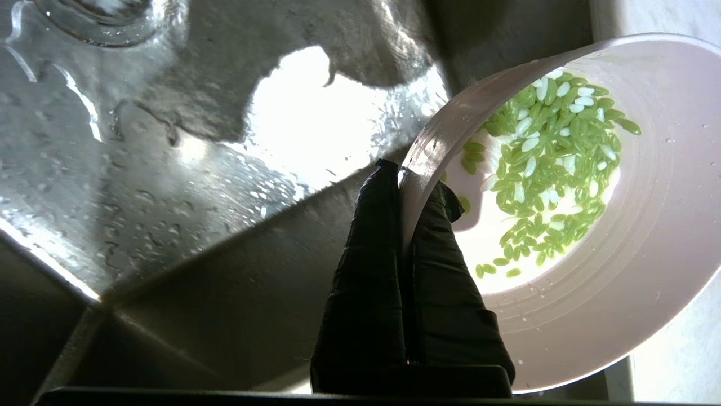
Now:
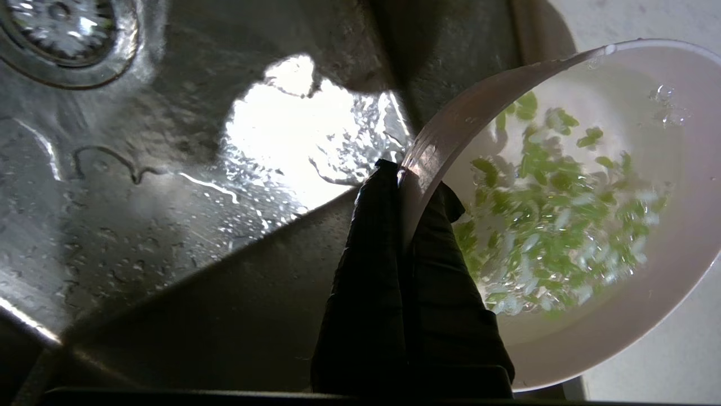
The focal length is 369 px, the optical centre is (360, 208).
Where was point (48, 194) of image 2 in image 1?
[90, 155]
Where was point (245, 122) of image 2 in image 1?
[280, 83]
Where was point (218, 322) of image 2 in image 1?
[250, 287]
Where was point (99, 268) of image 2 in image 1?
[137, 231]
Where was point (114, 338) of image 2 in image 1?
[151, 300]
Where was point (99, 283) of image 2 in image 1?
[137, 246]
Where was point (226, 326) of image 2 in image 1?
[257, 291]
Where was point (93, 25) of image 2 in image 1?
out of view
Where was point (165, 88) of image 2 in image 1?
[202, 46]
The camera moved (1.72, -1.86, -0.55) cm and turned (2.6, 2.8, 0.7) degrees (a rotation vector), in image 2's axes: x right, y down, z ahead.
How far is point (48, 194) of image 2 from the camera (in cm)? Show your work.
In image 1: (90, 155)
Lens distortion: small
With the camera's turn undone = (90, 155) rotated by (-2.6, -2.8, -0.7) degrees = (62, 174)
Disparity in y = 174 - 194 = -20 px
Pixels from centre = 174 - 208 = -34 px
Depth = (focal length × move down - pixels from centre × move ahead) / disparity = (369 × (-1.86) - (-34) × (-0.55)) / (-20) = (-686.34 - 18.7) / (-20) = -705.04 / (-20) = 35.3 cm
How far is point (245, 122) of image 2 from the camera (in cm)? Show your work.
In image 1: (280, 83)
Lens distortion: small
With the camera's turn undone = (280, 83) rotated by (-2.6, -2.8, -0.7) degrees = (261, 101)
Disparity in y = 101 - 122 = -21 px
Pixels from centre = 101 - 208 = -107 px
Depth = (focal length × move down - pixels from centre × move ahead) / disparity = (369 × (-1.86) - (-107) × (-0.55)) / (-21) = (-686.34 - 58.85) / (-21) = -745.19 / (-21) = 35.5 cm
